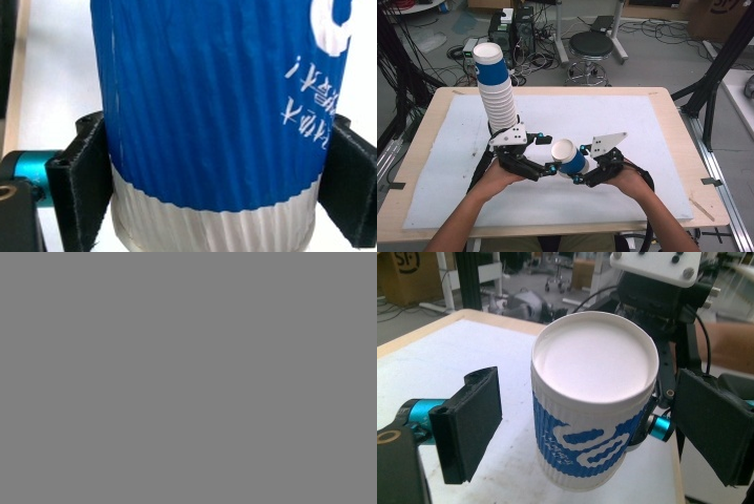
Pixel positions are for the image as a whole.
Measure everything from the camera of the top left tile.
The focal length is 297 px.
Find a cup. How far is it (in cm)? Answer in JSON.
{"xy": [217, 98], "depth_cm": 6.3}
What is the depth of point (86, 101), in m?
0.262
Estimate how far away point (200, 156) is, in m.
0.070
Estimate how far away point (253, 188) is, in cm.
7.4
